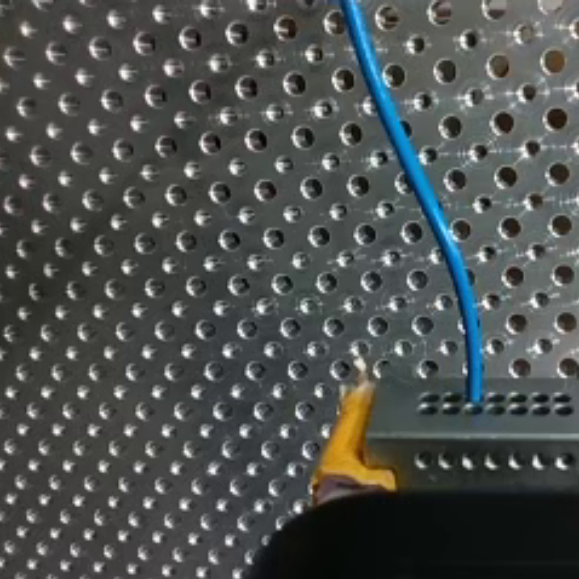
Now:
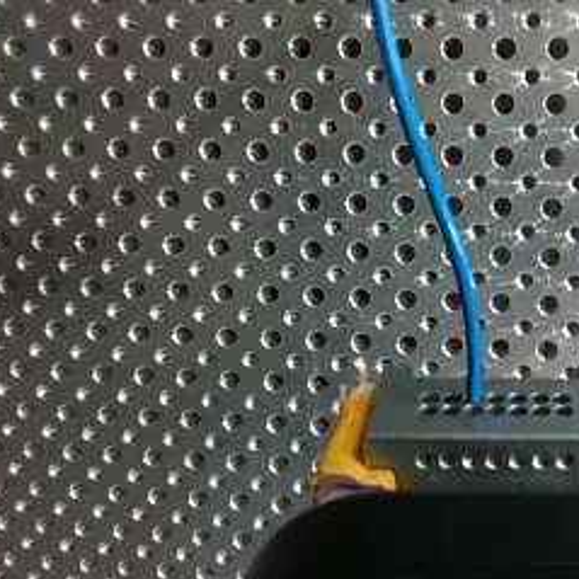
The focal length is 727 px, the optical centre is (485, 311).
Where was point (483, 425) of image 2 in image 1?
moved
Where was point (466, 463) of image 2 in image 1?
moved
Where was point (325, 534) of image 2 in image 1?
on the gripper
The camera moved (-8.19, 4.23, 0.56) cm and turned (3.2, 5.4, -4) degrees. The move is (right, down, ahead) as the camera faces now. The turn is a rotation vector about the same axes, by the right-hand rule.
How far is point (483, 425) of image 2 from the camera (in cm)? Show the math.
In image 1: it moved, so can't triangulate
Depth by eye ≈ 12.2 cm
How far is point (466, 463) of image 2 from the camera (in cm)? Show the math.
In image 1: it moved, so can't triangulate
Depth by eye ≈ 12.2 cm
